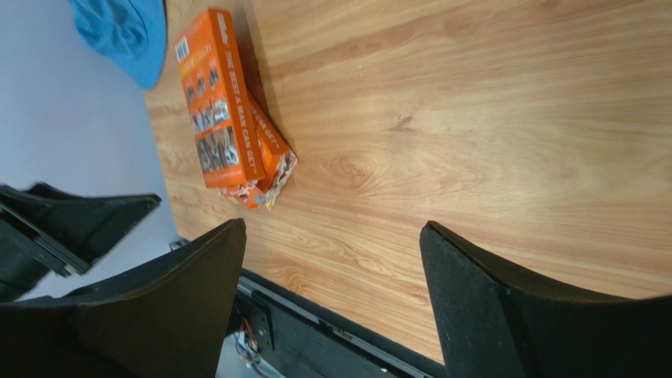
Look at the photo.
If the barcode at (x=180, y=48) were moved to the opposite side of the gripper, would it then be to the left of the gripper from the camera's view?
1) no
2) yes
1
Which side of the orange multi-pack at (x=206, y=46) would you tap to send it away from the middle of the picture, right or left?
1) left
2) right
2
